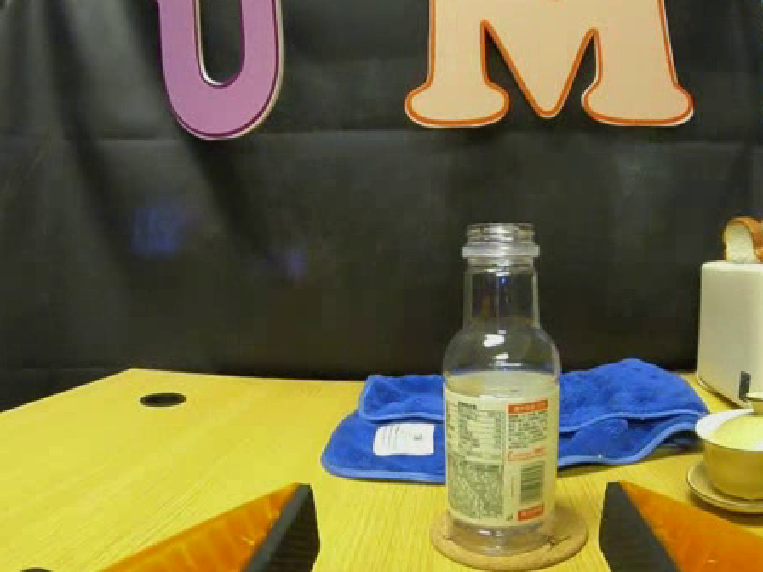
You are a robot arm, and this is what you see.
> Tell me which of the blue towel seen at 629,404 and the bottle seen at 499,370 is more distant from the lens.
the blue towel
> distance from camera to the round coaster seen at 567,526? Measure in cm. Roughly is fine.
approx. 30 cm
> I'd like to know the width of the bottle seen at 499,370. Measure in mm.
approx. 59 mm
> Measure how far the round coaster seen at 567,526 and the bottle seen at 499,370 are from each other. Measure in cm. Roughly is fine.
approx. 14 cm
